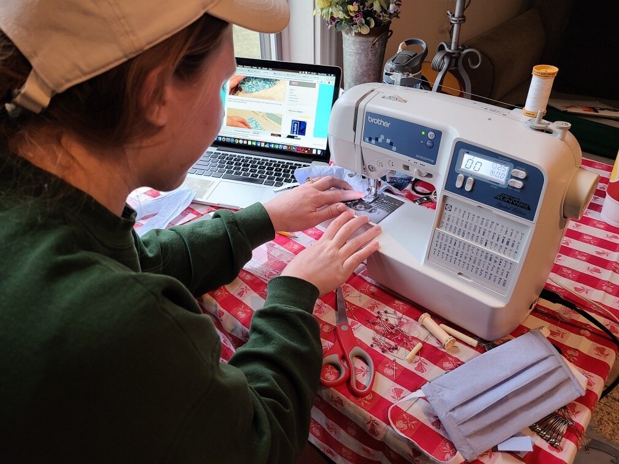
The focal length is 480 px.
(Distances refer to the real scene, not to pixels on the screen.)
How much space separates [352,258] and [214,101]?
398mm

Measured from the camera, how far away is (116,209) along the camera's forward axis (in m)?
0.64

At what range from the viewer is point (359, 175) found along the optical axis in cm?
106

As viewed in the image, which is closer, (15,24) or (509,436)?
(15,24)

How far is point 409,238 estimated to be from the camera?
95 centimetres

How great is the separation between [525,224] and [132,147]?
1.92 feet

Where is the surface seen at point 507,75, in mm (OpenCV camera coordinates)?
(1027, -813, 2479)

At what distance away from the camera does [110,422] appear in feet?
1.59

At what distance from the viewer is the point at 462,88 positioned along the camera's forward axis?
1.75m

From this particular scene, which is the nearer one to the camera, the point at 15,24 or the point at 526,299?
the point at 15,24

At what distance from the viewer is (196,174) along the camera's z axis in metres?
1.34

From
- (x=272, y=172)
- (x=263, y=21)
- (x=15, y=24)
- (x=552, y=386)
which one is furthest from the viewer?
(x=272, y=172)

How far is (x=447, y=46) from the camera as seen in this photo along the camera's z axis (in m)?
1.47

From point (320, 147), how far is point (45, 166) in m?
0.87

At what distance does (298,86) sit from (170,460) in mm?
1030

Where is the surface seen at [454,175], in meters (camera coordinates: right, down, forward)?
(0.24, -0.10, 0.80)

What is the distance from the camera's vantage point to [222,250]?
94 cm

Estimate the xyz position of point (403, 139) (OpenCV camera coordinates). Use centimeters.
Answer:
(17, -17, 87)

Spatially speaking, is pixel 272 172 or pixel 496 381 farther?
pixel 272 172

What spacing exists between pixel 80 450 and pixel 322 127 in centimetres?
101

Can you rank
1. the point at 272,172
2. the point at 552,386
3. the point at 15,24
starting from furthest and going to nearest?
1. the point at 272,172
2. the point at 552,386
3. the point at 15,24

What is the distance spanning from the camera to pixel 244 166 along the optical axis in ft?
4.45

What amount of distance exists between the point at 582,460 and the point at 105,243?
147cm
